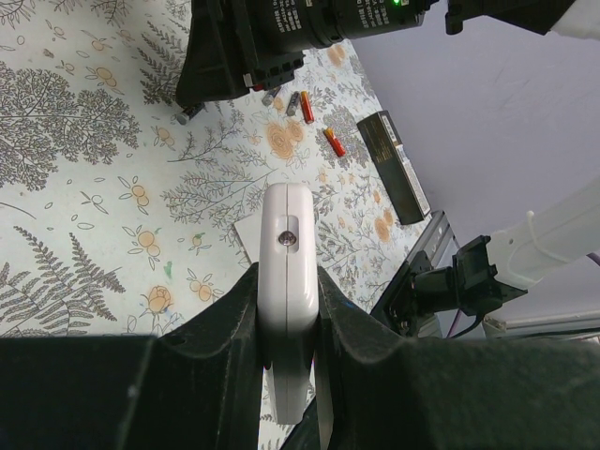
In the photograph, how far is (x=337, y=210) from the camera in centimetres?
47.1

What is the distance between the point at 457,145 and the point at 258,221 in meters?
0.534

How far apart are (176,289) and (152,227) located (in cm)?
4.9

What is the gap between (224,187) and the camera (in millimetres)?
335

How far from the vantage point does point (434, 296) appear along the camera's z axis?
524 mm

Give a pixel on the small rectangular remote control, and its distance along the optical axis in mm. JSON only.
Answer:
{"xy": [286, 234], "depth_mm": 107}

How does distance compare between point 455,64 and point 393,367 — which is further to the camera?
point 455,64

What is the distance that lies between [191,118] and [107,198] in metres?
0.118

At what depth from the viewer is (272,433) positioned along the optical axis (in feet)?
0.958

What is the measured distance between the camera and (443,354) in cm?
3.3

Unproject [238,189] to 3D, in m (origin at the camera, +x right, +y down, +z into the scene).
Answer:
(-0.051, -0.036, 0.348)

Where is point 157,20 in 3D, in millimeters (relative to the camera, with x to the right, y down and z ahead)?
(-125, -192, 335)

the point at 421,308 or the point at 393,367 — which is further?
the point at 421,308

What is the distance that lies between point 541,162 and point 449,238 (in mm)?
217

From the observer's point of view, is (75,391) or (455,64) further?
(455,64)

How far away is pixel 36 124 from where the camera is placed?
0.229 meters

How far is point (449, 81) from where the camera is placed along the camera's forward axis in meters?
0.683

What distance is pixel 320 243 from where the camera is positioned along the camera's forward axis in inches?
16.53
